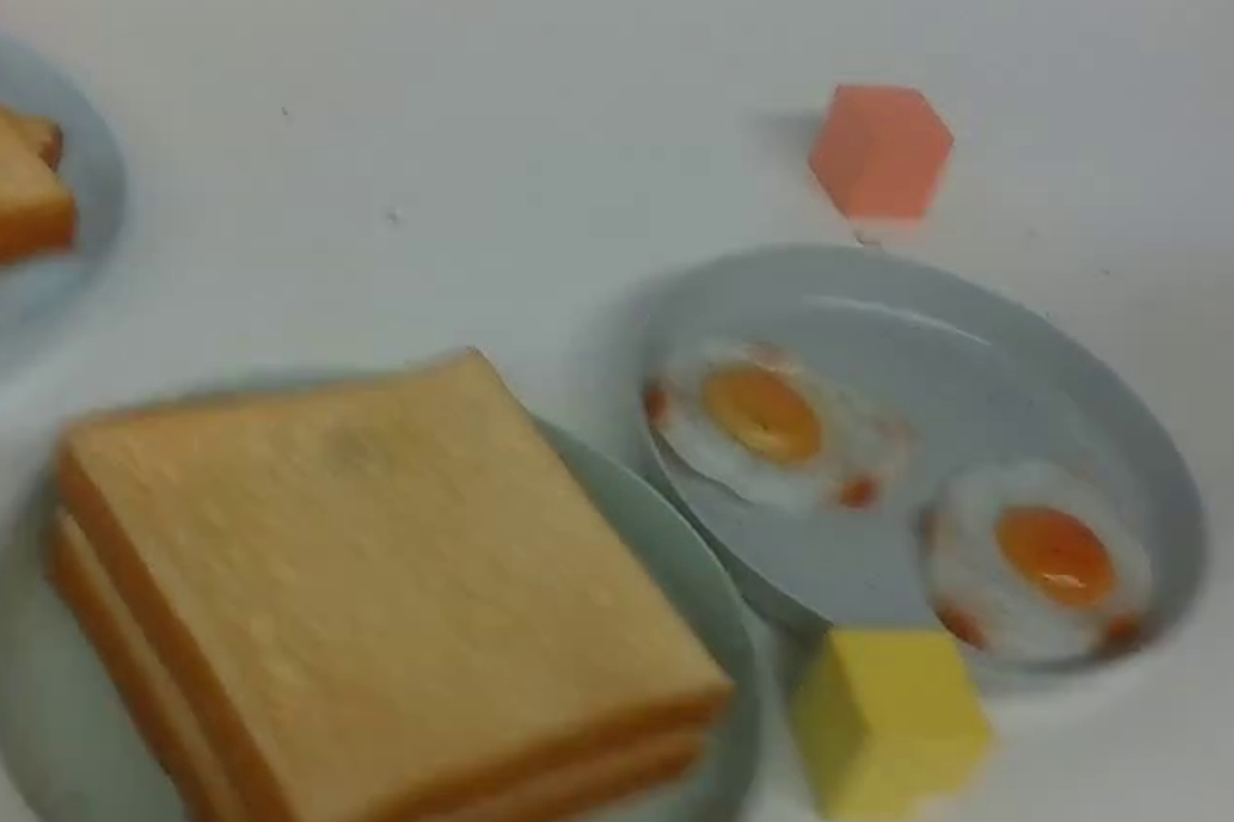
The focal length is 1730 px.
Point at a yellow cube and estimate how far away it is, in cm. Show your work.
Position in the image: (890, 719)
Edge pixels: (857, 629), (918, 810)
Apparent size = sqrt((918 - 857)^2 + (810 - 629)^2) = 191 px
Physical size ≈ 4.7 cm
Distance from the camera = focal length * physical size / apparent size = 1730 * 4.7 / 191 = 42.6 cm
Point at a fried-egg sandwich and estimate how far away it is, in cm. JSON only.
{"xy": [374, 623], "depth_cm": 37.5}
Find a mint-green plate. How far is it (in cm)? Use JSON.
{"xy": [85, 794], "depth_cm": 36.8}
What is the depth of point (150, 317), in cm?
48.8
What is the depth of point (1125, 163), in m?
0.764
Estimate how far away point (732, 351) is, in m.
0.559
